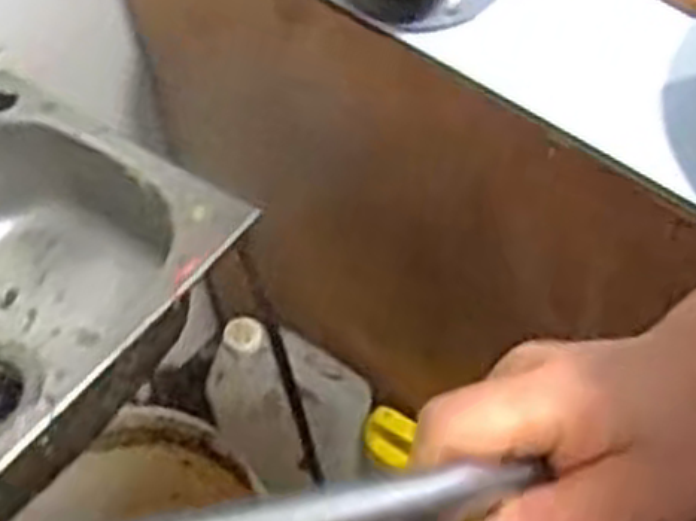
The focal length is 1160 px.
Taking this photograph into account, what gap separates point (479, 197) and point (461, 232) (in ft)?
0.247

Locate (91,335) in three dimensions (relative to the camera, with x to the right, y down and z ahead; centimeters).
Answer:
(-23.9, 7.0, 111.1)

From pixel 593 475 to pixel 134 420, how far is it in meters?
0.939

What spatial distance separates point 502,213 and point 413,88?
0.539ft

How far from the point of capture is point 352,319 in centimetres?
135.5

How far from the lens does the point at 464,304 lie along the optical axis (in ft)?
4.035

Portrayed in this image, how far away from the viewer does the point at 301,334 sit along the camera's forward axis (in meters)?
1.423

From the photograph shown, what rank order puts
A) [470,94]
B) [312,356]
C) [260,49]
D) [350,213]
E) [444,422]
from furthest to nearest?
[312,356] > [350,213] > [260,49] > [470,94] > [444,422]

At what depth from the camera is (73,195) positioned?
3.804ft

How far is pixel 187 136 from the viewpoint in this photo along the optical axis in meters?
1.290

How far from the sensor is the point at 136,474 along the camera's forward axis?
4.370 feet

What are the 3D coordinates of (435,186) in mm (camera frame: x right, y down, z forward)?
(83, -70, 1091)

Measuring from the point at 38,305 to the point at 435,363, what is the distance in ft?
1.486

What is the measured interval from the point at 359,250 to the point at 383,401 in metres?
0.248

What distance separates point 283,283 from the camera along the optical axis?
4.464ft

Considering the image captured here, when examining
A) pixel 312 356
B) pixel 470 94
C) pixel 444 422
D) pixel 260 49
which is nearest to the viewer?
pixel 444 422

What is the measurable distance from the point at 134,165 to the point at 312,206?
0.768 ft

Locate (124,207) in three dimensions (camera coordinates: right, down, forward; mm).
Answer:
(-220, -53, 1171)

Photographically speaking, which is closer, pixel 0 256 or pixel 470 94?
pixel 470 94

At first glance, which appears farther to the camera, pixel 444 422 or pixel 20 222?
pixel 20 222

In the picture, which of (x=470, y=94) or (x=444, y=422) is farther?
(x=470, y=94)

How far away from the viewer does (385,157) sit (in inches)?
43.12

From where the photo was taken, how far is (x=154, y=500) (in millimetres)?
1346
